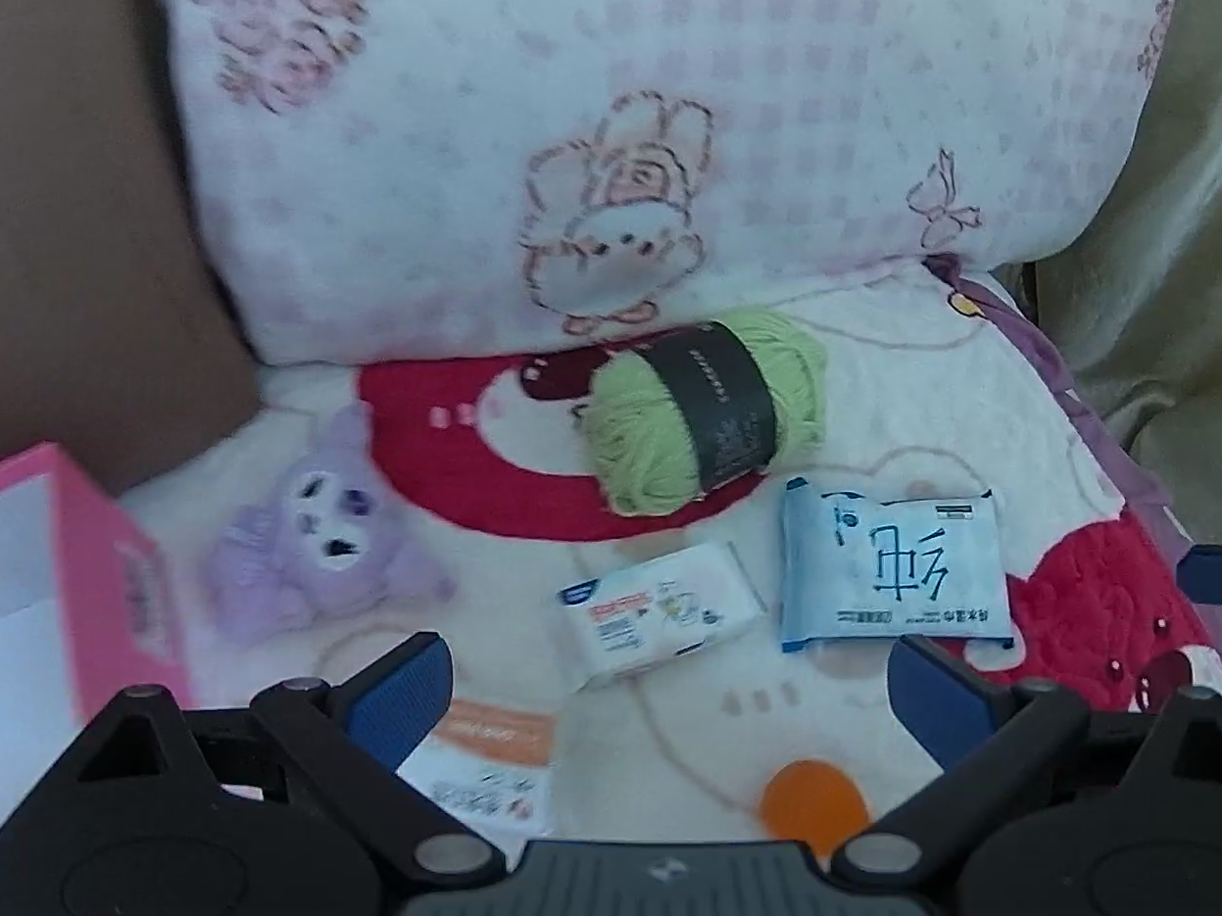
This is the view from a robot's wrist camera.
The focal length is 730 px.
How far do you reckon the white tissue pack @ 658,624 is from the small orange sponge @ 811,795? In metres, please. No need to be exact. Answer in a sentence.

distance from the white tissue pack @ 658,624 to the small orange sponge @ 811,795 is roughly 0.10m

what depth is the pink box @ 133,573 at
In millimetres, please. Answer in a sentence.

The pink box @ 133,573 lies at roughly 252mm from the camera.

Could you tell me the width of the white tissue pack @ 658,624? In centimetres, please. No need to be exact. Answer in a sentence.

The estimated width of the white tissue pack @ 658,624 is 5cm.

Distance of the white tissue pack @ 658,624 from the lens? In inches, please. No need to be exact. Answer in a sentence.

The depth of the white tissue pack @ 658,624 is 13in.

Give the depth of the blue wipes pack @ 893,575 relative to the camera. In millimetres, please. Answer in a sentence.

In camera coordinates, the blue wipes pack @ 893,575 has a depth of 342mm.

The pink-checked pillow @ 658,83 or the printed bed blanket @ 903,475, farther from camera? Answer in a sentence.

Depth comparison of the pink-checked pillow @ 658,83 and the printed bed blanket @ 903,475: the farther is the printed bed blanket.

